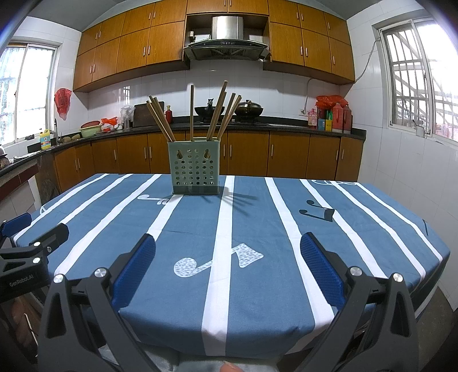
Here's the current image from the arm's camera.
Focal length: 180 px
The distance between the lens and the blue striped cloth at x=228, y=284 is 206mm.
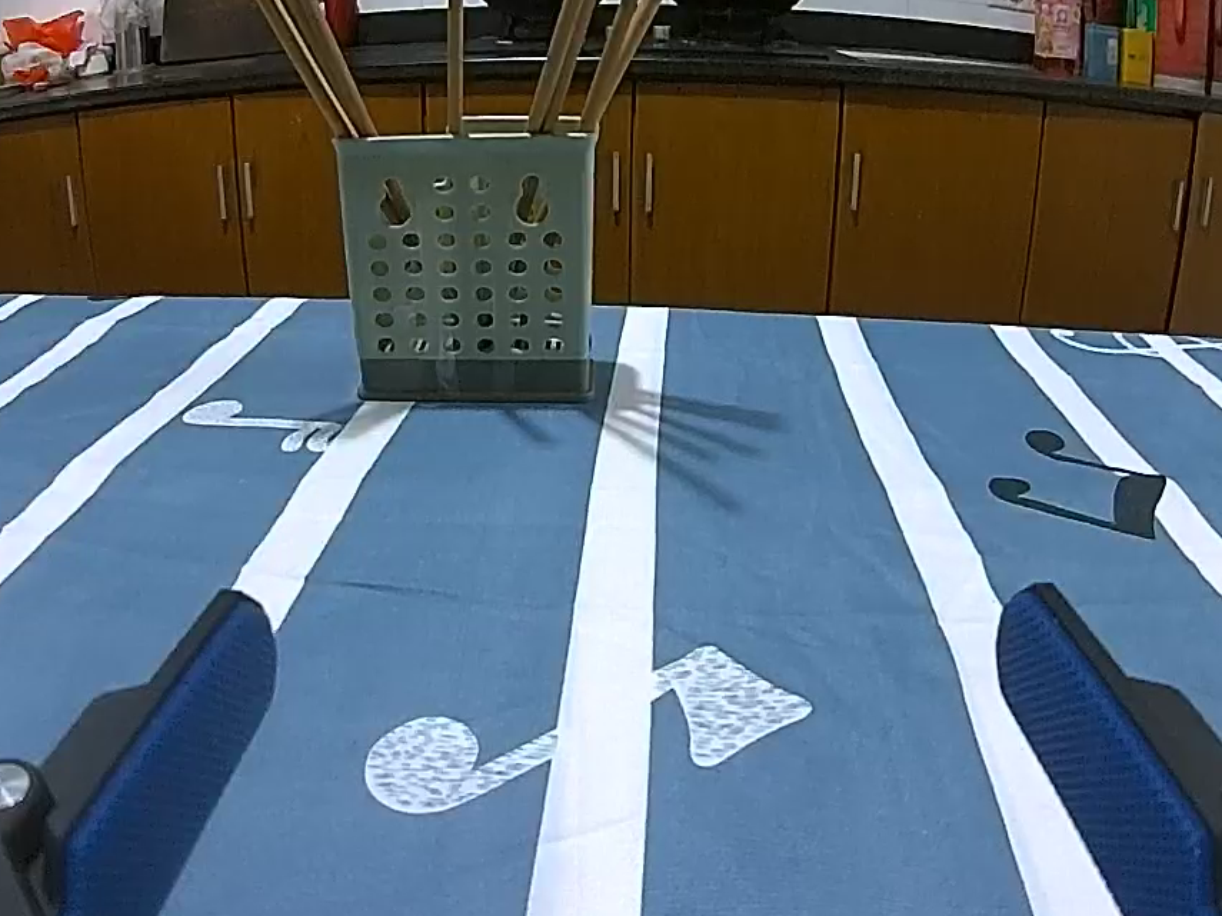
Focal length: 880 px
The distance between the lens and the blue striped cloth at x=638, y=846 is 208mm.
